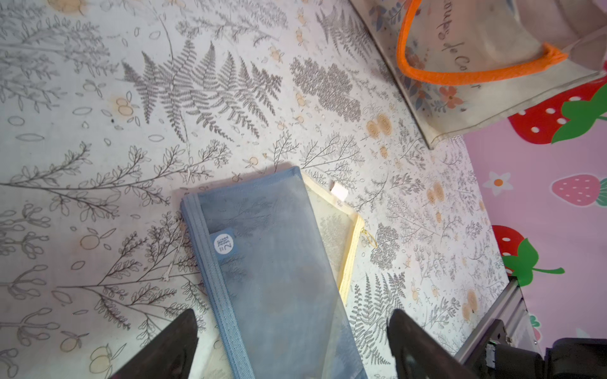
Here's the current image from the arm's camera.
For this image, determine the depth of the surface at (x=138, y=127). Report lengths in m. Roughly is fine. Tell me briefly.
Relative to the camera, the surface at (x=138, y=127) sits at a depth of 0.16m.
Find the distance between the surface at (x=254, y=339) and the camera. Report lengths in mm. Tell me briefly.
In this image, the depth of the surface at (x=254, y=339) is roughly 174mm.
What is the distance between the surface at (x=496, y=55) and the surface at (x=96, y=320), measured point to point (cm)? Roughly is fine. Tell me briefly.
Measured point to point, the surface at (x=496, y=55) and the surface at (x=96, y=320) are 46cm apart.
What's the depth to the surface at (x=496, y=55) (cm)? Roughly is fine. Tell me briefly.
The camera sees the surface at (x=496, y=55) at a depth of 26cm.
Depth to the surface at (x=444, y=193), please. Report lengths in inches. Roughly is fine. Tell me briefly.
From the viewpoint of this photo, the surface at (x=444, y=193) is 17in away.
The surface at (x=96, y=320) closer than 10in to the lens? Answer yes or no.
yes
